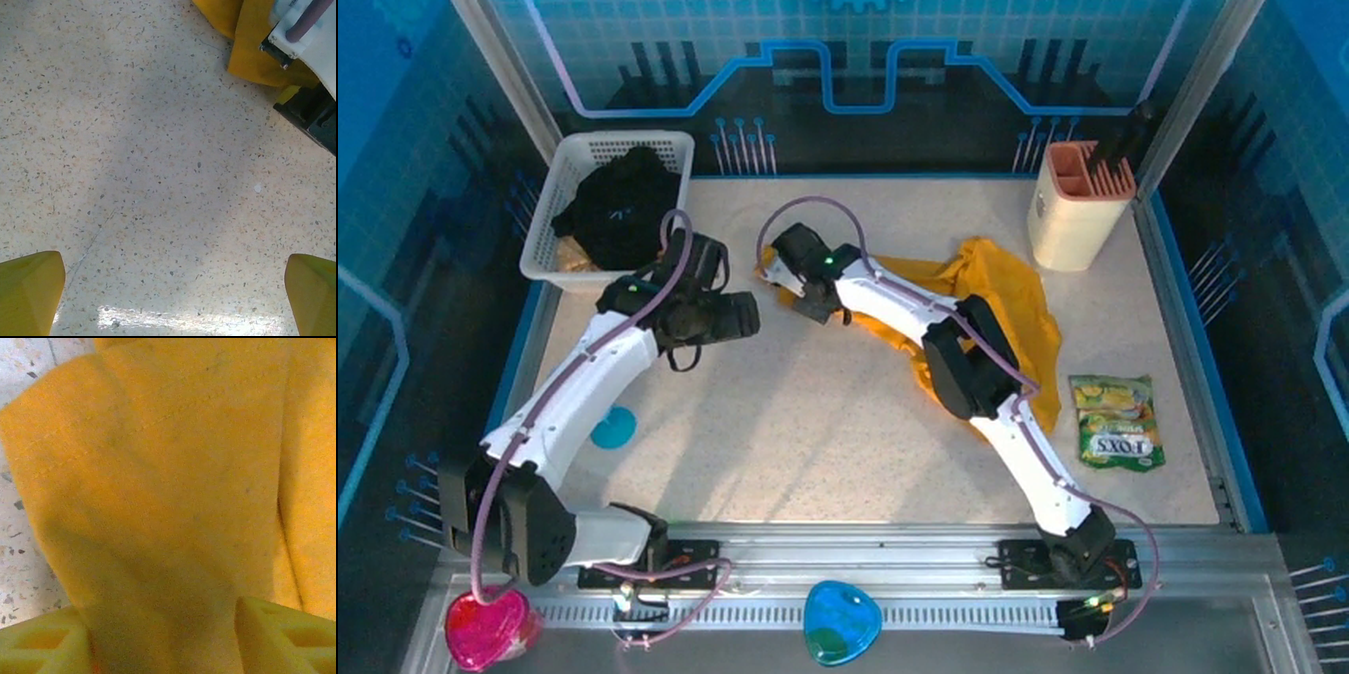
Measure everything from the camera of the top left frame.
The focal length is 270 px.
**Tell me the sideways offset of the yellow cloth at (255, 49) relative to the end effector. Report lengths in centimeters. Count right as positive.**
+7.3

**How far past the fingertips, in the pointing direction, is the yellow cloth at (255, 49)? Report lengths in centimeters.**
20.6

